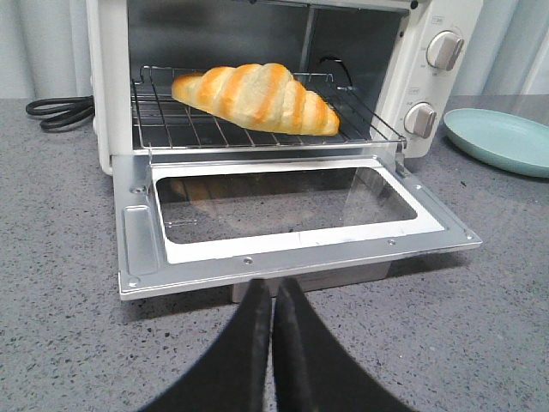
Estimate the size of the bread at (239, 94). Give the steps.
True span ≈ 13.8 cm
Endpoints: (172, 87), (325, 103)
Span in the image = sqrt((325 - 172)^2 + (103 - 87)^2) = 154 px
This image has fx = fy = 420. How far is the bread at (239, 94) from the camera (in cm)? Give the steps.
Depth = focal length * true span / span in the image = 420 * 13.8 / 154 = 37.6 cm
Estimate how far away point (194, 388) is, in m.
0.065
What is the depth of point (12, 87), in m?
0.569
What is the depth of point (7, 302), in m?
0.288
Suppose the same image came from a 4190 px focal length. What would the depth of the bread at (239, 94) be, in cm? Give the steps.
Depth = focal length * true span / span in the image = 4190 * 13.8 / 154 = 375.5 cm
